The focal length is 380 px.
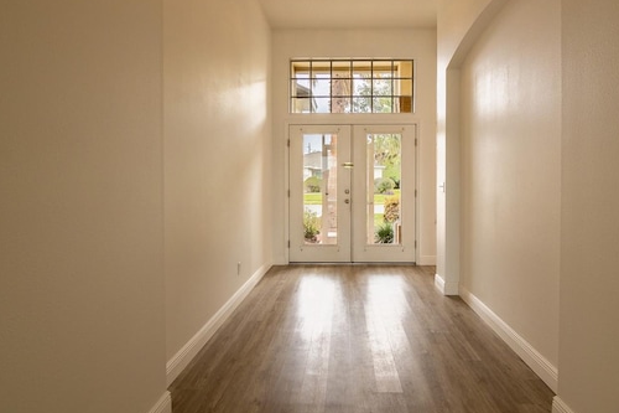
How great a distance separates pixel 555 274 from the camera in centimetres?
221

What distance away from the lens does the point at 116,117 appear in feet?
5.41

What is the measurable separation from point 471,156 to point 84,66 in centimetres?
345

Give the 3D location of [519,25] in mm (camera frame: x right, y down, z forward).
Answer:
(1539, -1323, 2636)

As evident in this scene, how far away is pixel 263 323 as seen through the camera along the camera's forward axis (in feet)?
11.4

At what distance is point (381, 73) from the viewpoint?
18.8ft

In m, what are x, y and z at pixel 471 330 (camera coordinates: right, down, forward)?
(1.38, 1.05, 3.20)

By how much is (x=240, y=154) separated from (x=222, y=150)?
2.21 ft

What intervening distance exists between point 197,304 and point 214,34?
2.22 m

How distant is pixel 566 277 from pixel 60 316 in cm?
220

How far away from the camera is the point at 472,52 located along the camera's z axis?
368 cm

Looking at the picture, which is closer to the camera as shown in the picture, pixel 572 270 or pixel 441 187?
pixel 572 270

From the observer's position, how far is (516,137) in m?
2.71

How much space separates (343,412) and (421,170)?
422 cm

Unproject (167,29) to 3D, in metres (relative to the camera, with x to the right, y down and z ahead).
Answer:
(-0.86, -1.09, 2.36)

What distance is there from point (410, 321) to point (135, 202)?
2.58m

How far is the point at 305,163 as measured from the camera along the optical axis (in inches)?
231

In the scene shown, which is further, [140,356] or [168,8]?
[168,8]

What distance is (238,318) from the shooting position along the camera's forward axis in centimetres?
363

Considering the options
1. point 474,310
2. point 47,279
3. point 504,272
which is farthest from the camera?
point 474,310

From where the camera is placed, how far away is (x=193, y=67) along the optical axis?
9.15ft

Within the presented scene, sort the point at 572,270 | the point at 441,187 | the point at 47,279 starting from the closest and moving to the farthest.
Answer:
the point at 47,279 → the point at 572,270 → the point at 441,187

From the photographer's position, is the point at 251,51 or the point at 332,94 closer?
the point at 251,51
